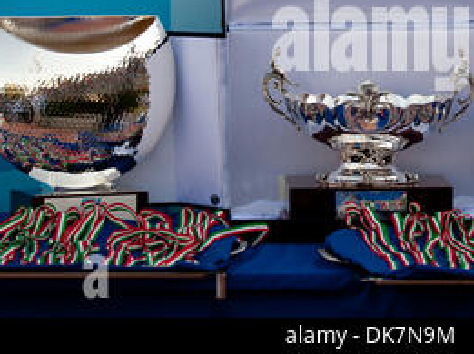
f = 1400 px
1. The black trophy base @ (333,202) — real length (meters)? Tell me briefly.
I'd guess 0.31m.
